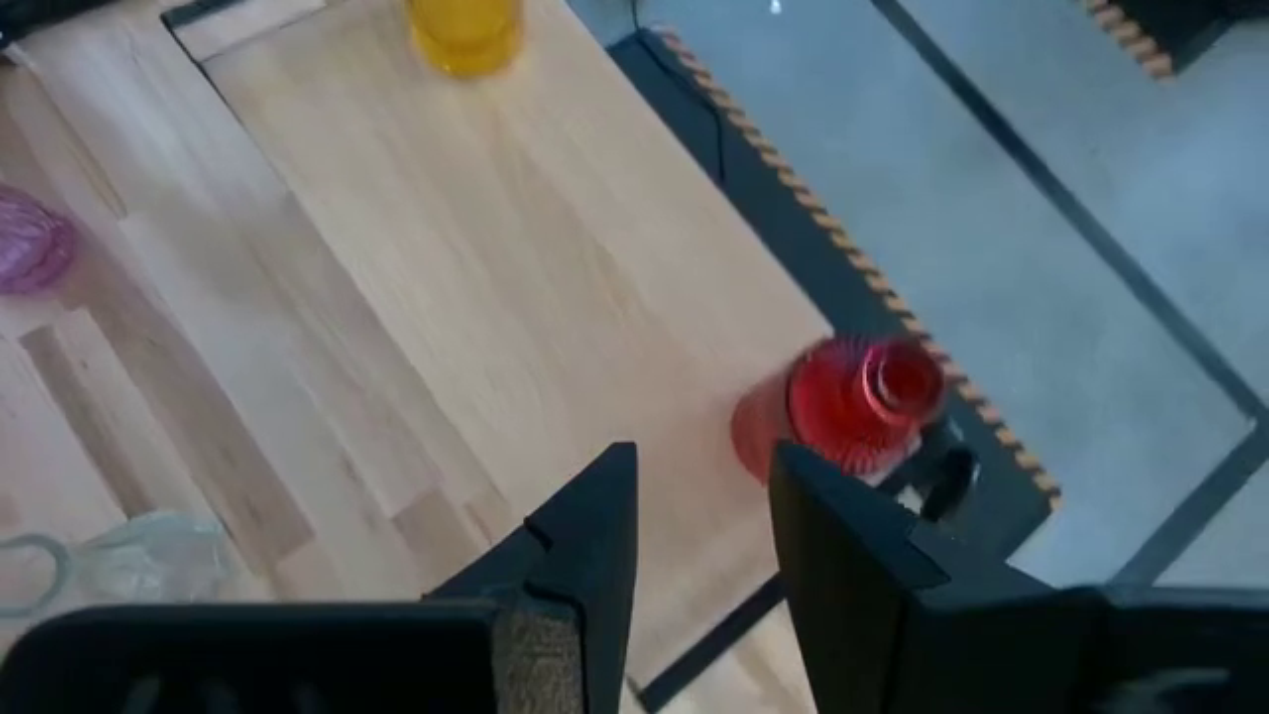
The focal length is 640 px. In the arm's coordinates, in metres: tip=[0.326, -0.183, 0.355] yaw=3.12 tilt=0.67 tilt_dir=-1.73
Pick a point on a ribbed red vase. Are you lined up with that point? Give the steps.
Ribbed red vase: pixel (853, 399)
Where the gripper would land if it went straight down: (604, 536)
Gap right in the picture ~ 0.076 m
Gap up in the picture ~ 0.041 m
Picture right, in the arm's axes = (cos(yaw), sin(yaw)) = (cos(3.12), sin(3.12)) = (-1.000, 0.022)
Picture up, in the arm's axes = (-sin(yaw), cos(yaw)) = (-0.022, -1.000)
Move = gap right * picture right + gap up * picture up = 0.076 * (-1.000, 0.022) + 0.041 * (-0.022, -1.000) = (-0.077, -0.039) m
Target = tip + move = (0.326, -0.183) + (-0.077, -0.039) = (0.249, -0.222) m
Length of the move = sqrt((-0.077)**2 + (-0.039)**2) = 0.086 m
Lined up (within 0.02 m)? 0.086 >= 0.02, so no
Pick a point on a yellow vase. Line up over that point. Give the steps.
Yellow vase: pixel (468, 30)
Where the gripper would land if it went straight down: (604, 536)
Gap right in the picture ~ -0.087 m
Gap up in the picture ~ 0.251 m
Picture right, in the arm's axes = (cos(yaw), sin(yaw)) = (cos(3.12), sin(3.12)) = (-1.000, 0.022)
Picture up, in the arm's axes = (-sin(yaw), cos(yaw)) = (-0.022, -1.000)
Move = gap right * picture right + gap up * picture up = -0.087 * (-1.000, 0.022) + 0.251 * (-0.022, -1.000) = (0.081, -0.253) m
Target = tip + move = (0.326, -0.183) + (0.081, -0.253) = (0.407, -0.436) m
Length of the move = sqrt(0.081**2 + (-0.253)**2) = 0.266 m
Already lined up (within 0.02 m)? 0.266 >= 0.02, so no
